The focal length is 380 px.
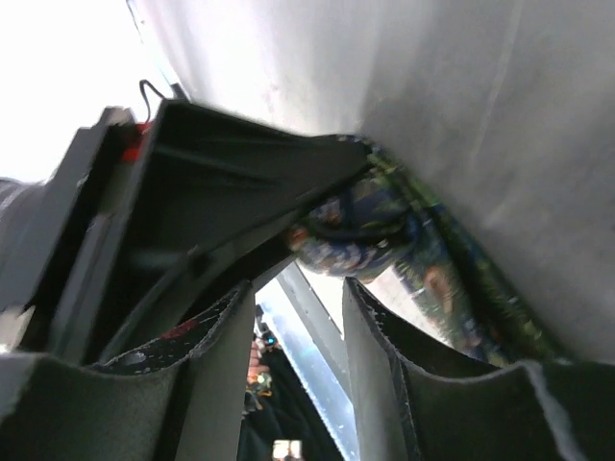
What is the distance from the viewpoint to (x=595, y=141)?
7.6 centimetres

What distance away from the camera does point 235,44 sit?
242 mm

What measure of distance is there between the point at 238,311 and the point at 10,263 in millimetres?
61

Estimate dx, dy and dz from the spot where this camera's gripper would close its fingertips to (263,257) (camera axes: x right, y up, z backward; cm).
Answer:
(-1.4, 1.1, -0.1)

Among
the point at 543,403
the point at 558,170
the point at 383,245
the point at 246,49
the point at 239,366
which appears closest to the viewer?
the point at 543,403

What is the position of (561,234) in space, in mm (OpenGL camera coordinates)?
(63, 0, -92)

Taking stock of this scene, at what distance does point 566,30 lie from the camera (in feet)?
0.233

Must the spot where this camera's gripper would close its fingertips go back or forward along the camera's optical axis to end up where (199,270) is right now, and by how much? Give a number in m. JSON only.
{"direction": "back", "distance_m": 0.030}

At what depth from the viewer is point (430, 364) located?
7.0 centimetres

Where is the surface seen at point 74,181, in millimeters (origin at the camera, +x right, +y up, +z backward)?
(-72, 16, -115)

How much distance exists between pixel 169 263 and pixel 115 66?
735mm

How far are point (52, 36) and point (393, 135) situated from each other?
2.329 feet

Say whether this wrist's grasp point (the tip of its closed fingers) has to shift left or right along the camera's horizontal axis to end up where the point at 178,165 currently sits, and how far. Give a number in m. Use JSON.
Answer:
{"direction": "left", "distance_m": 0.042}

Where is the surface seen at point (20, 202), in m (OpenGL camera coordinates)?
(-0.090, 0.010, -0.117)

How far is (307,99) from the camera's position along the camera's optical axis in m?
0.186

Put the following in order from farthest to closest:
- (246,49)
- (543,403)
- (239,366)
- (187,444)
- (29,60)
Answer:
(29,60), (246,49), (239,366), (187,444), (543,403)

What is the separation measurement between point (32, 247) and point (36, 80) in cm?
72.2

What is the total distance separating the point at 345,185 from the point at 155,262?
7.2 cm

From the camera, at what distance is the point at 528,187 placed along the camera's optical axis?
0.311 ft

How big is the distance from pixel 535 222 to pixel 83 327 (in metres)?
0.118

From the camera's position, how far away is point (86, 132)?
0.128 meters

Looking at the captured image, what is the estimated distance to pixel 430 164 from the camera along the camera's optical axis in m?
0.125

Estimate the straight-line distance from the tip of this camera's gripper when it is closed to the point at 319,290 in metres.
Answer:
0.202

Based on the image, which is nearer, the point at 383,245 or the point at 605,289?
the point at 605,289

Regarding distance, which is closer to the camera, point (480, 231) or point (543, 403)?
point (543, 403)

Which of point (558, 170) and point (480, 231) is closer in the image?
point (558, 170)

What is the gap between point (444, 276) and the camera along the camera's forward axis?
0.126m
